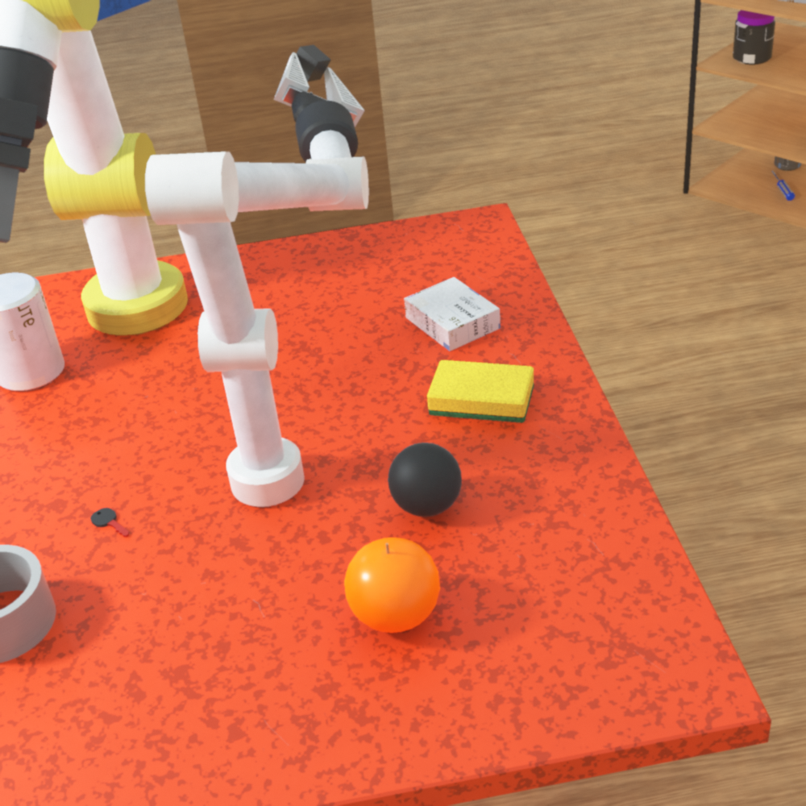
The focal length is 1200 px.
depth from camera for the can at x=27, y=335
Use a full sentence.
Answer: Looking through the camera, the can at x=27, y=335 is about 1.258 m away.
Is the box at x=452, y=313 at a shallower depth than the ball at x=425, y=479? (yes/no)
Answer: No.
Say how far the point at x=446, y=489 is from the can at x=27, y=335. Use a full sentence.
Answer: The 3D distance between the point at x=446, y=489 and the can at x=27, y=335 comes to 0.503 m.
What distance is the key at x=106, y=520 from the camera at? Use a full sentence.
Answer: The key at x=106, y=520 appears at a camera distance of 1.115 m.
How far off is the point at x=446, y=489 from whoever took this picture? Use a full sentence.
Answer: The point at x=446, y=489 appears at a camera distance of 1.049 m.
